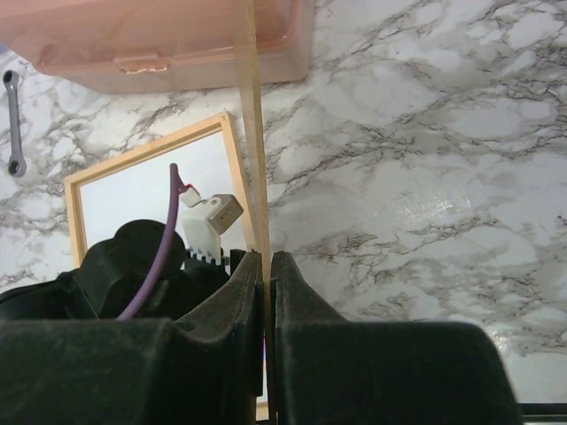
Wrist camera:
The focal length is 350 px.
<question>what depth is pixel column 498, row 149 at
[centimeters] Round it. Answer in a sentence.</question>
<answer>Pixel column 498, row 149 has a depth from the camera of 42 cm.</answer>
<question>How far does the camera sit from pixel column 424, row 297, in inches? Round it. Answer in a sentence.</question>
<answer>From where the picture was taken, pixel column 424, row 297 is about 17 in away.</answer>
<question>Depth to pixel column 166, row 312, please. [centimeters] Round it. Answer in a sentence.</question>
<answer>The distance between the lens and pixel column 166, row 312 is 30 cm.</answer>
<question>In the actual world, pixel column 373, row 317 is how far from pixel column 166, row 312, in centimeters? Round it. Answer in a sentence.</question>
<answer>Between pixel column 373, row 317 and pixel column 166, row 312, the distance is 26 cm.</answer>
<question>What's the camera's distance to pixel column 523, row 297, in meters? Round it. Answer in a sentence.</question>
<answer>From where the picture was taken, pixel column 523, row 297 is about 0.40 m away.</answer>
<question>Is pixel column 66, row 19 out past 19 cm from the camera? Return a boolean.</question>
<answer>True</answer>
